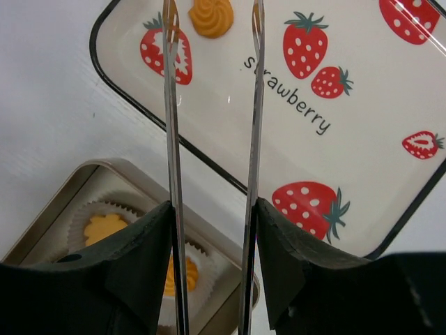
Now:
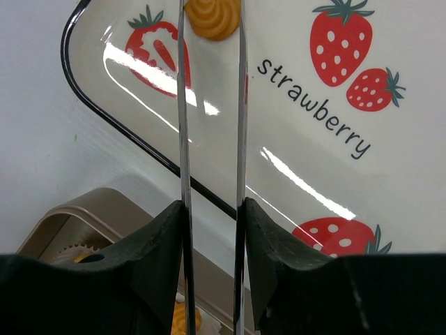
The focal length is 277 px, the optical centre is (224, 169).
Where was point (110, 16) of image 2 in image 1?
[130, 18]
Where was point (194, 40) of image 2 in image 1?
[195, 36]
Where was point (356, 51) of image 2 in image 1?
[316, 53]
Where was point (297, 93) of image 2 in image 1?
[274, 83]
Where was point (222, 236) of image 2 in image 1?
[217, 200]
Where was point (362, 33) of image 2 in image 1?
[320, 41]
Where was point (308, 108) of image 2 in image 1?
[283, 95]
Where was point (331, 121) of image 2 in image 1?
[300, 105]
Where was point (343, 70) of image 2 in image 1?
[308, 67]
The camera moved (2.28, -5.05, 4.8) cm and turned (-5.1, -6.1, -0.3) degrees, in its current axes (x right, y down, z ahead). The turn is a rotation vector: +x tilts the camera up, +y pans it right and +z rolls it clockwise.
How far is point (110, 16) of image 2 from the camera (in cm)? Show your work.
Match in image 1: (130, 18)
Lens distortion: small
With the camera's turn undone = (130, 18) rotated by (5.1, 6.1, 0.3) degrees = (159, -11)
Parallax in x = 159 - 110 = 49 px
Pixels from centre = 159 - 224 = -65 px
Depth = (focal length × move right - pixels from centre × move ahead) / parallax = (277 × 2.28 - (-65) × 4.8) / 49 = (631.56 - (-312)) / 49 = 943.56 / 49 = 19.3 cm
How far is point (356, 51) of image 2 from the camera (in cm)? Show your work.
Match in image 1: (316, 53)
Lens distortion: small
With the camera's turn undone = (316, 53) rotated by (5.1, 6.1, 0.3) degrees = (356, 17)
Parallax in y = 17 - 51 = -34 px
Pixels from centre = 17 - 169 = -152 px
Depth = (focal length × move down - pixels from centre × move ahead) / parallax = (277 × (-5.05) - (-152) × 4.8) / (-34) = (-1398.85 - (-729.6)) / (-34) = -669.25 / (-34) = 19.7 cm
